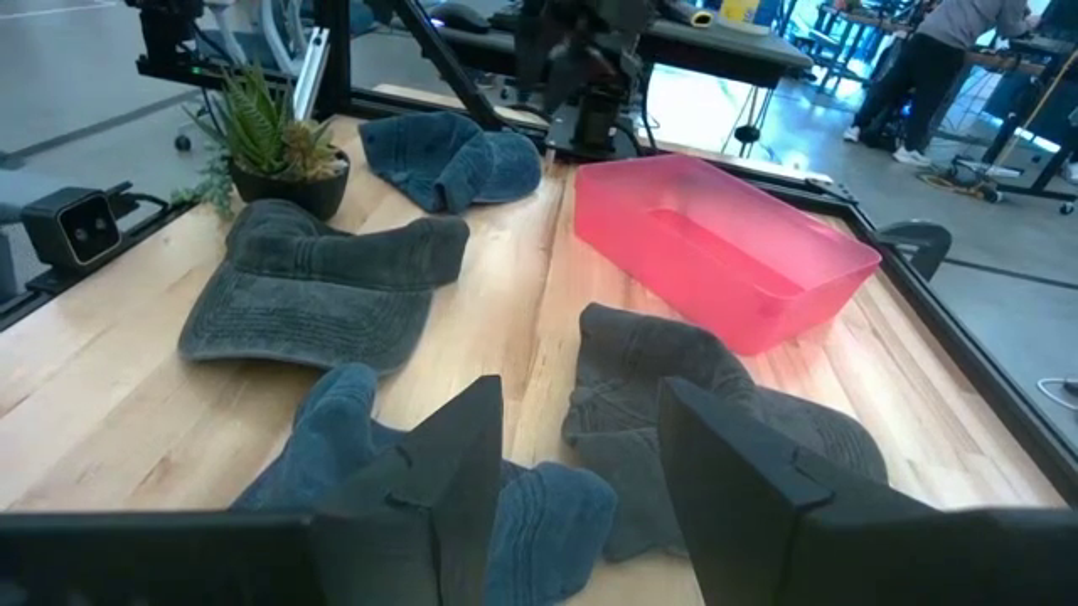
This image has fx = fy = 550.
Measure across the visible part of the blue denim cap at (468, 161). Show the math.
Physical span ~ 19.3 cm
Edges: (371, 167), (538, 157)
Span in pixels = sqrt((538 - 371)**2 + (167 - 157)**2) = 167 px
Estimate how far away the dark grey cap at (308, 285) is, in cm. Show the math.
Physical span ~ 15.9 cm
Edges: (210, 278), (432, 294)
Span in pixels = sqrt((432 - 210)**2 + (294 - 278)**2) = 223 px
Depth = focal length * physical span / span in pixels = 550 * 15.9 / 223 = 39.2 cm
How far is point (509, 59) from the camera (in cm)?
103.7
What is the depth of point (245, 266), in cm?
39.0
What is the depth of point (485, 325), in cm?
43.1
